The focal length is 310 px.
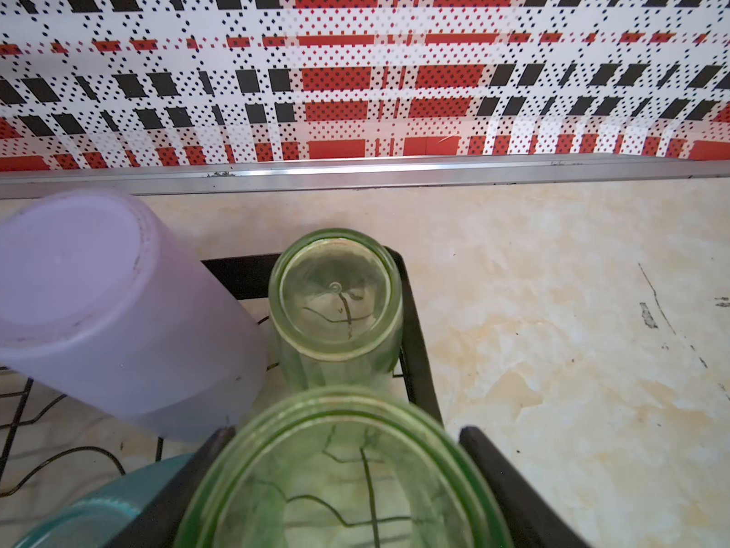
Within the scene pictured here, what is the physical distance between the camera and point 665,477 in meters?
0.228

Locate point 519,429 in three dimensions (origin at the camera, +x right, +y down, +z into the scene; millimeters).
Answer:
(111, 106, 232)

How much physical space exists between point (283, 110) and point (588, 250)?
33.6 centimetres

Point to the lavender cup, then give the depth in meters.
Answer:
[92, 303], 0.089 meters

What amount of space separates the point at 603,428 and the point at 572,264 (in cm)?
13.4

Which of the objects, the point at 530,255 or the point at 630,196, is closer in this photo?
the point at 530,255

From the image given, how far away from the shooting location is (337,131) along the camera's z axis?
1.161ft

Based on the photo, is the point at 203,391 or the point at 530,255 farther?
the point at 530,255

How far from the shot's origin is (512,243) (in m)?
0.309

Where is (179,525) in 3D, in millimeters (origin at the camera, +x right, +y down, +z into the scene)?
(-36, 45, 57)

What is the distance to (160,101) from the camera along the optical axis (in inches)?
11.54

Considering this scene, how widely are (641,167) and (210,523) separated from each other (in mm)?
512

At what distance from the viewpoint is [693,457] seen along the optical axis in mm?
236

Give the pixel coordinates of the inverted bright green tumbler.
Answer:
(339,492)

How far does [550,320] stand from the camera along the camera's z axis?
275mm

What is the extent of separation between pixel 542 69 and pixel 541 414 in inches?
12.18

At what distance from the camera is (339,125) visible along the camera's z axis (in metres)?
0.349

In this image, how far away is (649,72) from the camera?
1.112ft

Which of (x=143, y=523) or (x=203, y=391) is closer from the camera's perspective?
(x=143, y=523)
